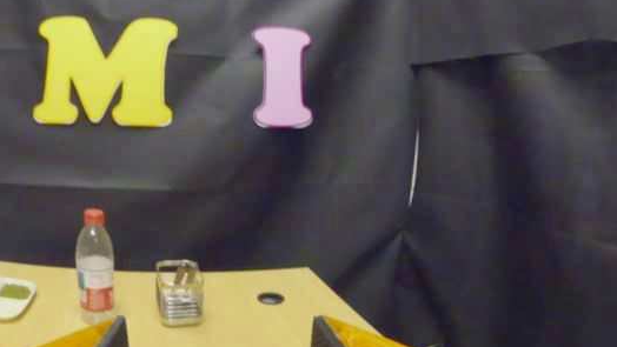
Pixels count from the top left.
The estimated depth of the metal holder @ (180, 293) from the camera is 60 cm.
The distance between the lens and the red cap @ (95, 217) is 52 cm.
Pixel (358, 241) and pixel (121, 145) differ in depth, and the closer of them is pixel (121, 145).
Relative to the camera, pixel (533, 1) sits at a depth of 69 cm.
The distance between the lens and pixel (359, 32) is 105 cm.
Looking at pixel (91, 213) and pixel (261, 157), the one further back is pixel (261, 157).
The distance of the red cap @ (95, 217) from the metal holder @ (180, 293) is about 21 cm.
